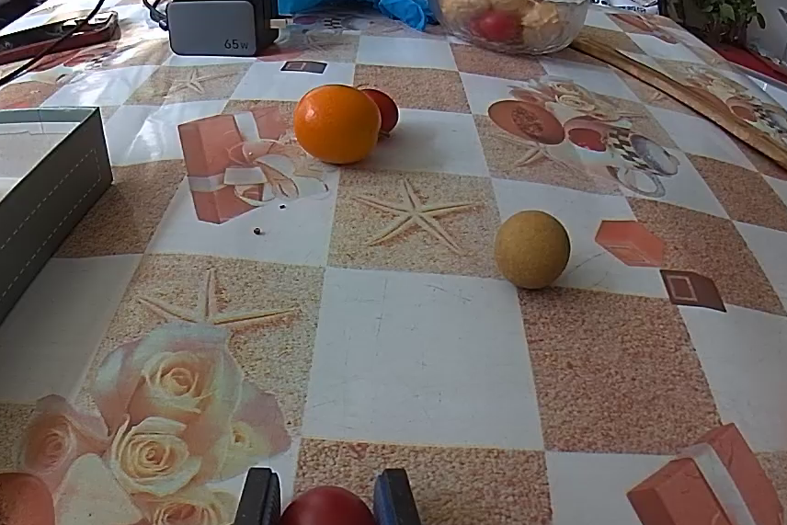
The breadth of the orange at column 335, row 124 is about 3.5 centimetres.
